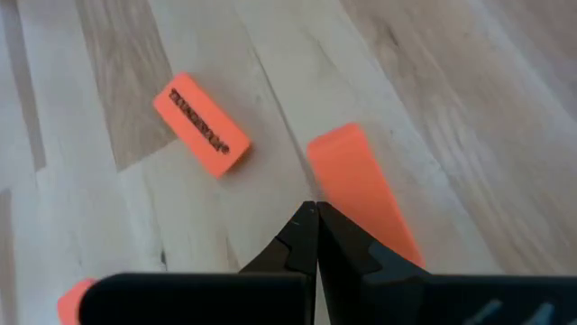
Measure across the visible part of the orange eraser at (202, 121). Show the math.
True size ≈ 2.1 cm
Edge pixels: (183, 140), (218, 107)
Apparent size = √((218 − 183)² + (140 − 107)²) = 48 px
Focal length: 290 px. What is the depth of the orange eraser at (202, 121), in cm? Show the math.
Distance = focal length × true size / apparent size = 290 × 2.1 / 48 = 12.7 cm
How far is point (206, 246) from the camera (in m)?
0.126
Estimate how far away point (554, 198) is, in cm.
9.4
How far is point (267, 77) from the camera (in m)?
0.133
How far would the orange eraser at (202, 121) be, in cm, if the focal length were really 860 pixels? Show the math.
Distance = focal length × true size / apparent size = 860 × 2.1 / 48 = 37.6 cm
